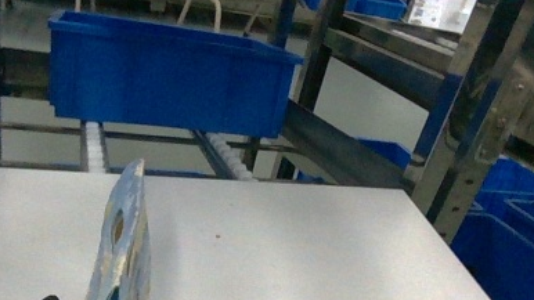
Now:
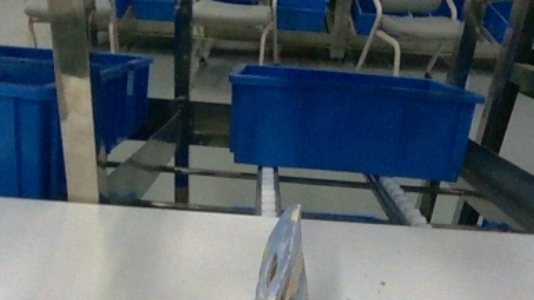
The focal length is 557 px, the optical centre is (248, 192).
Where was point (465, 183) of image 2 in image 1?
[284, 139]
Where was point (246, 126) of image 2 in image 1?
[68, 77]
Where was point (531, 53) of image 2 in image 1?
[343, 19]
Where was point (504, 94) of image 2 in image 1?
[318, 57]
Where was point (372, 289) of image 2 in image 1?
[208, 242]
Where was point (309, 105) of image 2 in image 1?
[135, 58]
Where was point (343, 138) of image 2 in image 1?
[171, 94]
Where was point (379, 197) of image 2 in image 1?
[206, 152]
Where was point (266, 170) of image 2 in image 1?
[90, 125]
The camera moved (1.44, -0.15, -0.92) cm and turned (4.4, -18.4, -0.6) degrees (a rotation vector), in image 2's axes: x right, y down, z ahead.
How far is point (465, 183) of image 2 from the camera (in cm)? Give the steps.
Match in image 1: (284, 139)
Lens distortion: small
Corrected for the turn = (284, 139) rotated by (-4.4, 18.4, 0.6) degrees = (474, 181)
Disparity in x = 474 - 465 = 9 px, too small to triangulate
Depth by eye ≈ 115.4 cm
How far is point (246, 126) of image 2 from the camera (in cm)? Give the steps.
Match in image 1: (68, 77)
Lens distortion: small
Corrected for the turn = (68, 77) rotated by (-4.4, 18.4, 0.6) degrees = (255, 125)
Disparity in x = 255 - 246 = 9 px, too small to triangulate
Depth by eye ≈ 105.4 cm
